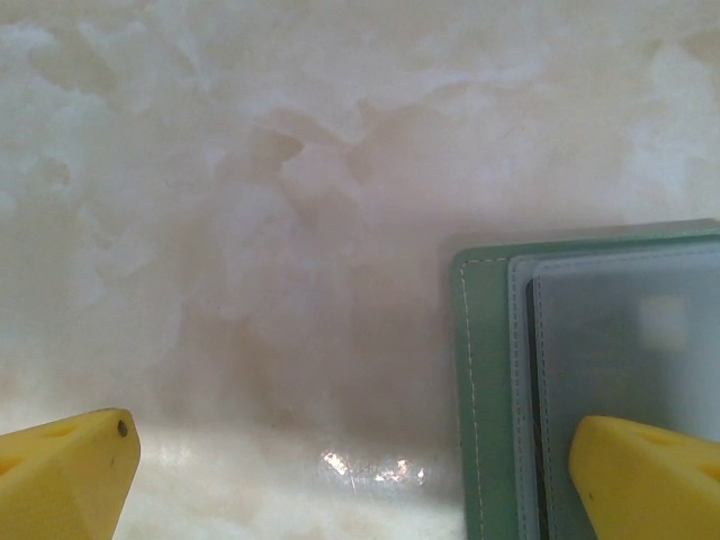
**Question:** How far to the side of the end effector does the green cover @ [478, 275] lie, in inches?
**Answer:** right 1.1

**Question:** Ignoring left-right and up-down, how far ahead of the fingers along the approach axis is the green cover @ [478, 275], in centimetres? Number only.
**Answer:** 2.4

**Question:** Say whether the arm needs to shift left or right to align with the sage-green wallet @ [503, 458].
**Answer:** right

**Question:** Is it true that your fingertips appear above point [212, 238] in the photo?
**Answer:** no

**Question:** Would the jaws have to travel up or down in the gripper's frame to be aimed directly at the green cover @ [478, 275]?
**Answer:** up

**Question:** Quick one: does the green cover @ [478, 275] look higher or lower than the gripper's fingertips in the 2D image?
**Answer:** higher

